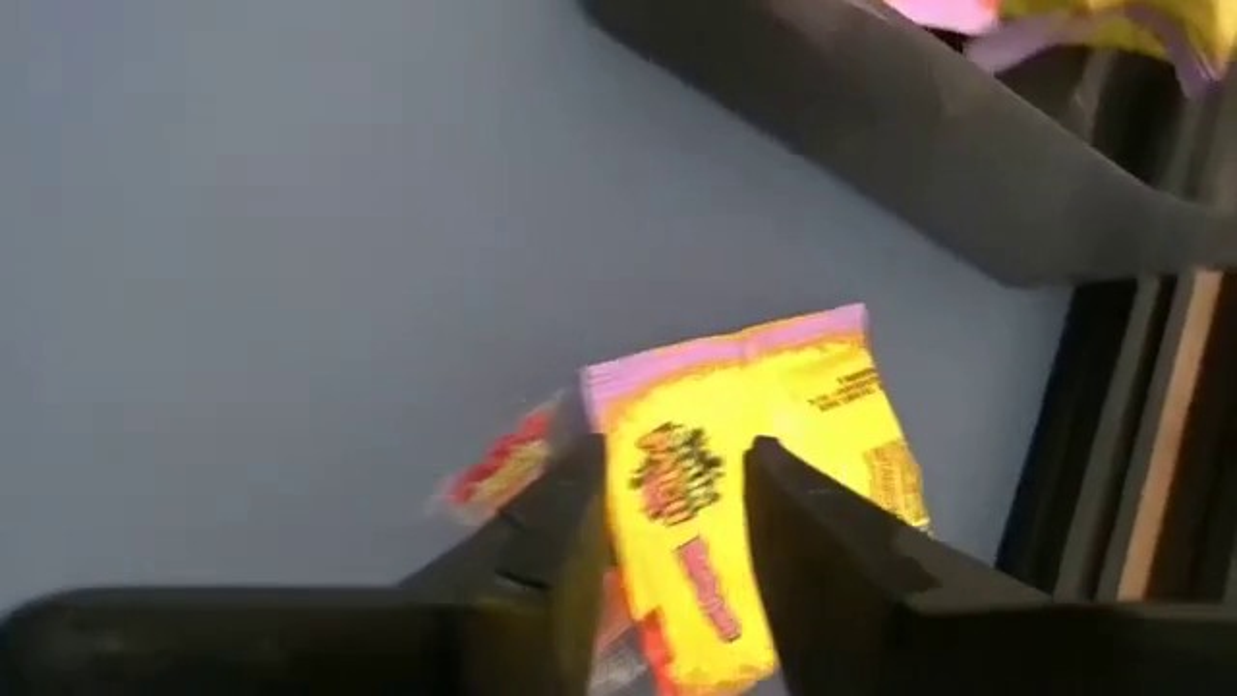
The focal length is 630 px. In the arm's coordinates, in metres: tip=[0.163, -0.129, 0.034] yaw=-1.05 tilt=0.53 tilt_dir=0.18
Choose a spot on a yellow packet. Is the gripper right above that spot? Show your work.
Yellow packet: at (779, 379)
Going straight down, the gripper lands at: (646, 455)
Error right in the picture ≈ 0.034 m
Error up in the picture ≈ 0.017 m
Picture right, in the arm's axes = (cos(yaw), sin(yaw)) = (cos(-1.05), sin(-1.05)) = (0.498, -0.867)
Picture up, in the arm's axes = (-sin(yaw), cos(yaw)) = (0.867, 0.498)
Move = error right * picture right + error up * picture up = 0.034 * (0.498, -0.867) + 0.017 * (0.867, 0.498) = (0.032, -0.021) m
Goal = tip + move = (0.163, -0.129) + (0.032, -0.021) = (0.195, -0.150) m
Length of the move = sqrt(0.032^2 + (-0.021)^2) = 0.038 m
Lined up (within 0.02 m)? 0.038 >= 0.02, so no
